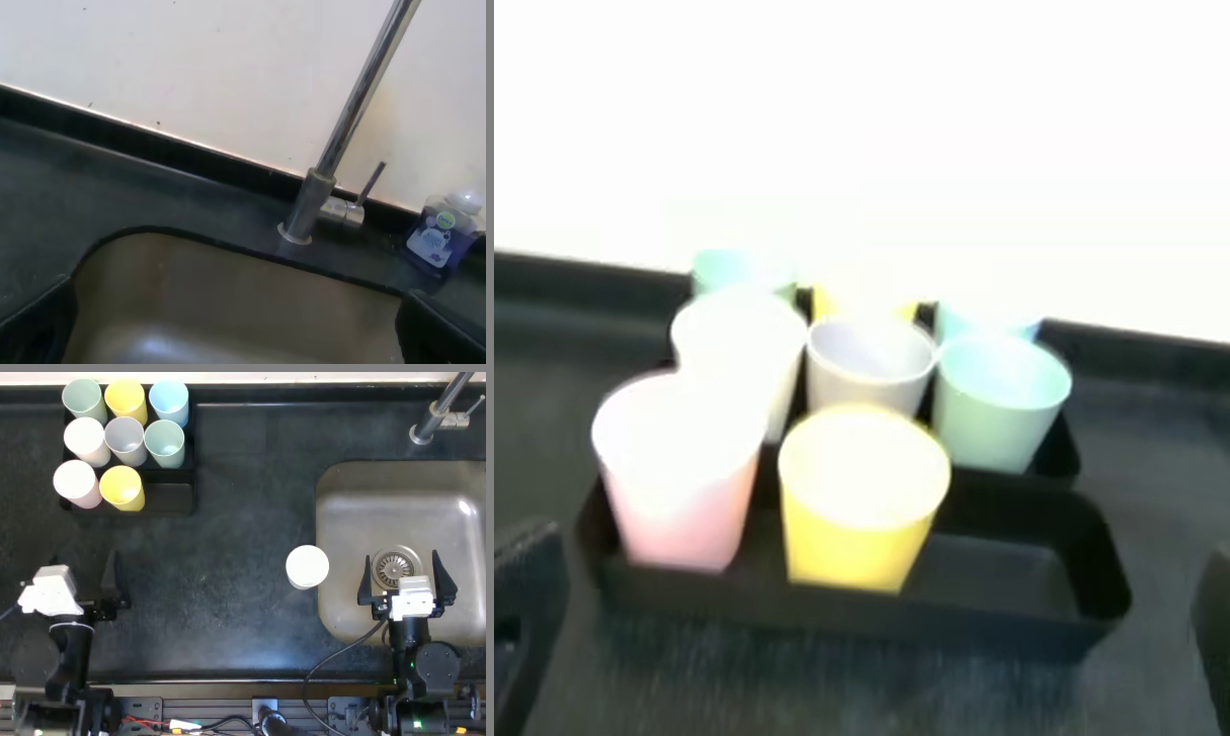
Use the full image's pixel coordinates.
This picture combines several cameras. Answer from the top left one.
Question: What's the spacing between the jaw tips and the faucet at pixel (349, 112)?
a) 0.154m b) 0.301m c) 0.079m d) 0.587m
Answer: b

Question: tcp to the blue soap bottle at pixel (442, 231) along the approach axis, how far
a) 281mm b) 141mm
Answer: a

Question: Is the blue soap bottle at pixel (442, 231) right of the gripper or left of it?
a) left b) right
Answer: b

